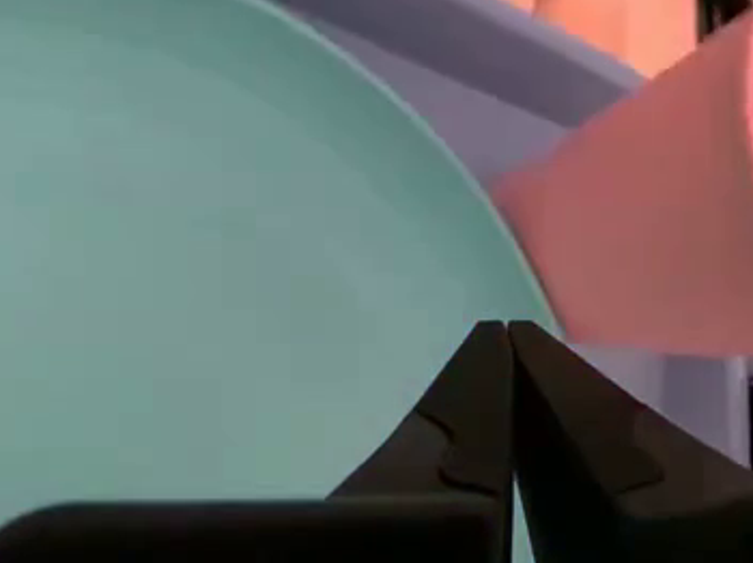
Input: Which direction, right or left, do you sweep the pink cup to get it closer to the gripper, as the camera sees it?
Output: Left.
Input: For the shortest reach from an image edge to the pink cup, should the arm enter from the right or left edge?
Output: Right.
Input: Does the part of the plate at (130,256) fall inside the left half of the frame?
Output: Yes.
